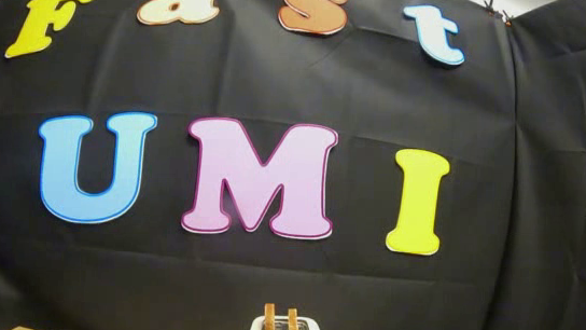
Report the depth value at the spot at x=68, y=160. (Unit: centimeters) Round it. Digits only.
77
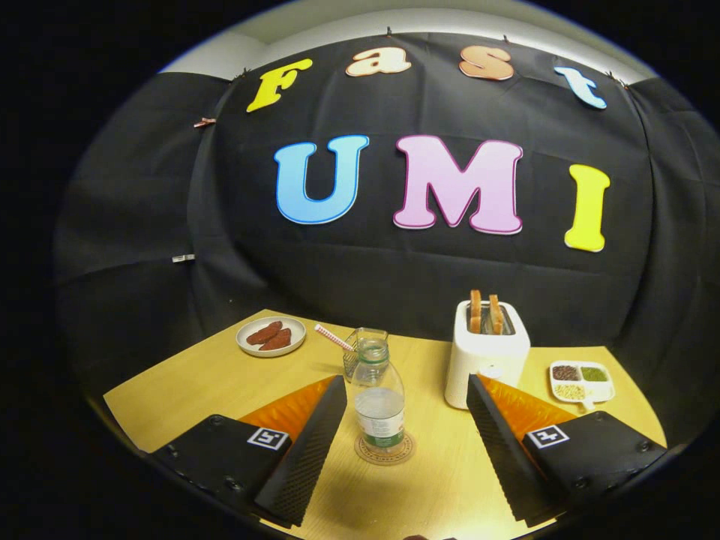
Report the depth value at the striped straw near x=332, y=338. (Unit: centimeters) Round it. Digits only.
41
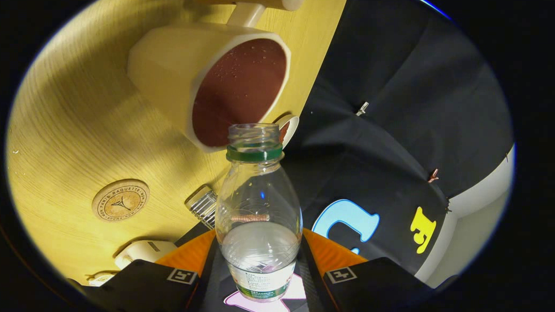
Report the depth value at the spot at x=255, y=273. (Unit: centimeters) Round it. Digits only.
9
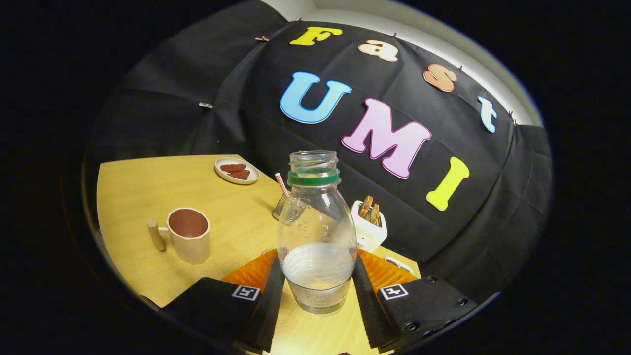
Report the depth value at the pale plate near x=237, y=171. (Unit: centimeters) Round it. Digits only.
65
